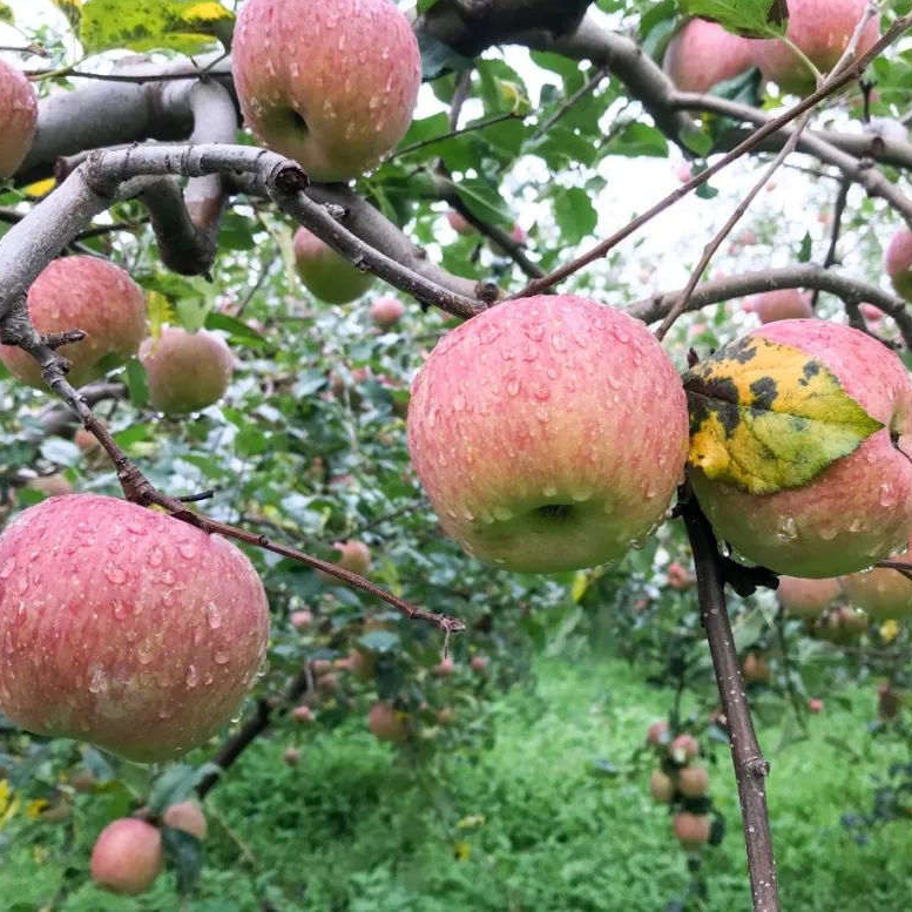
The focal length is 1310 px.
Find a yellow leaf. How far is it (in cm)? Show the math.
Position in the image: (770, 416)
Endpoints: (689, 405), (877, 431)
Size in pixels = √((877 - 689)² + (431 - 405)²) = 190 px
Real size ≈ 5.3 cm
Depth = focal length · real size / size in pixels = 1310 · 5.3 / 190 = 36.5 cm
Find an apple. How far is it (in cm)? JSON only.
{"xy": [117, 626], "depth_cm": 38.4}
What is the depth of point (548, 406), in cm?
35.3
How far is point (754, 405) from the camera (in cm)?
36.6
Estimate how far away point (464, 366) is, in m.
0.365
